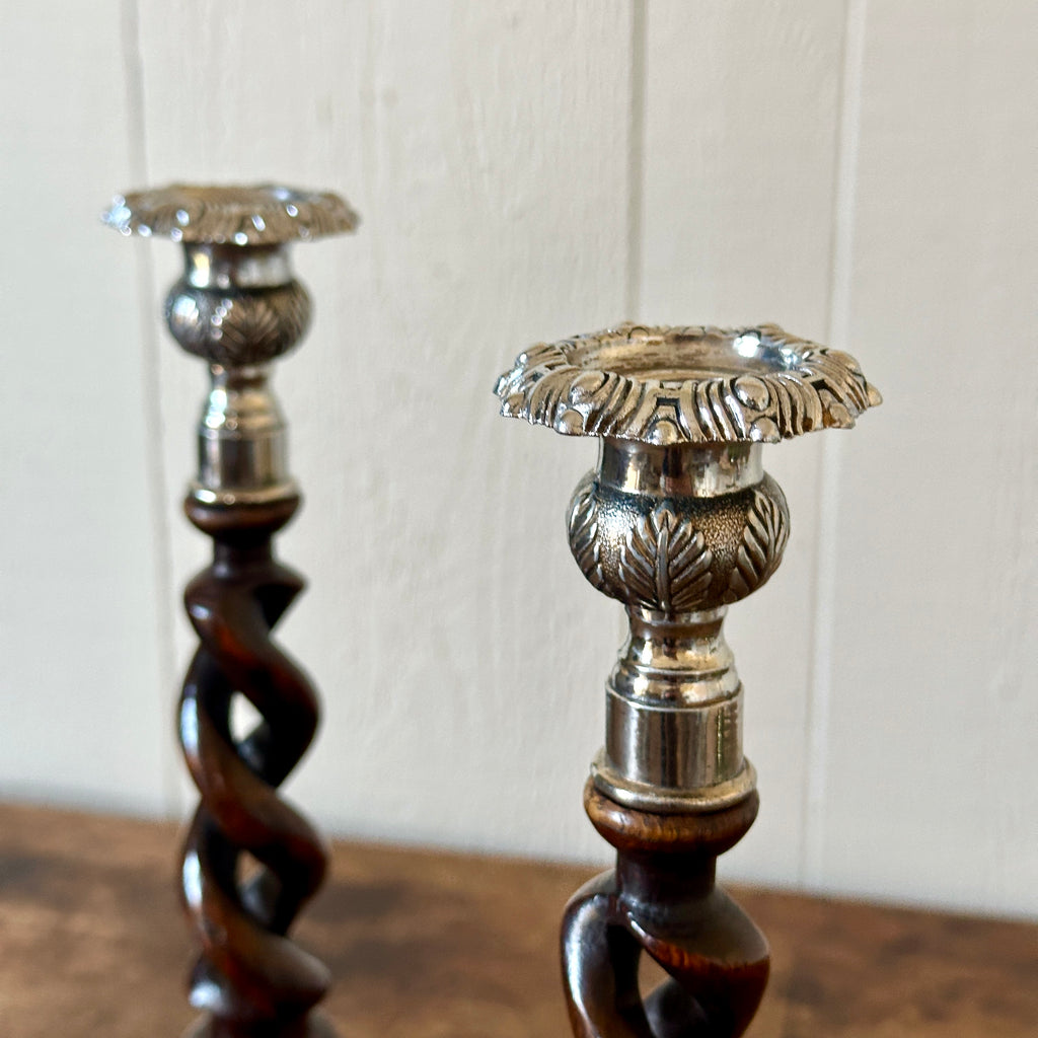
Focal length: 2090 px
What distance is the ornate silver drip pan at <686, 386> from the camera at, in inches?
Relative to the camera, the ornate silver drip pan at <686, 386> sits at a depth of 13.3 inches.

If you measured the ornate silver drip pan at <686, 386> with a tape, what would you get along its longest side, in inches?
The longest side of the ornate silver drip pan at <686, 386> is approximately 2.4 inches.

